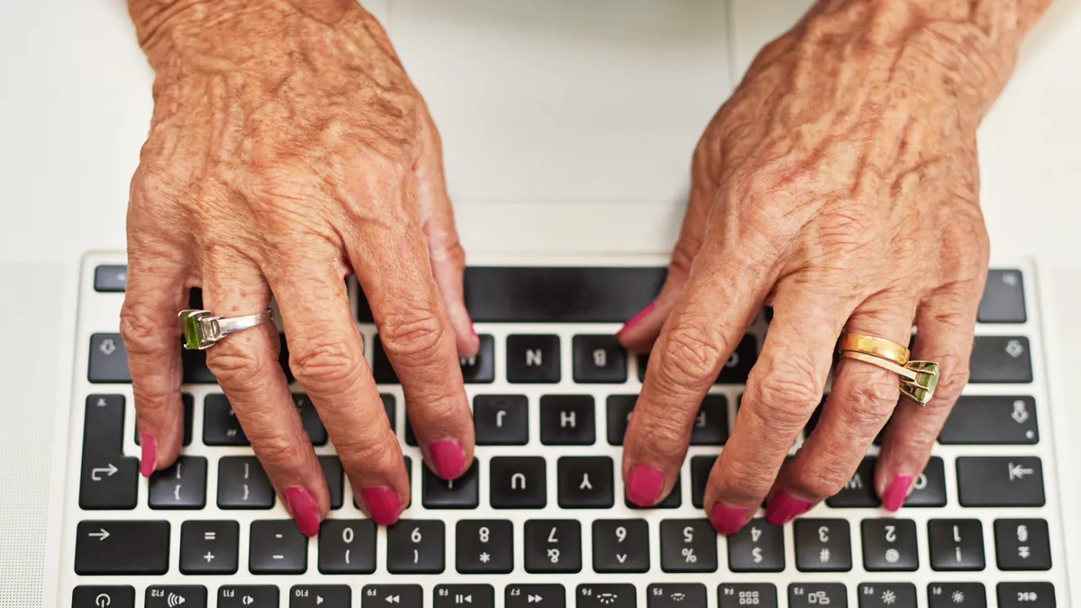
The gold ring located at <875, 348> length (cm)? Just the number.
2
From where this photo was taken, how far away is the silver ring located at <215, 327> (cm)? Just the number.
30
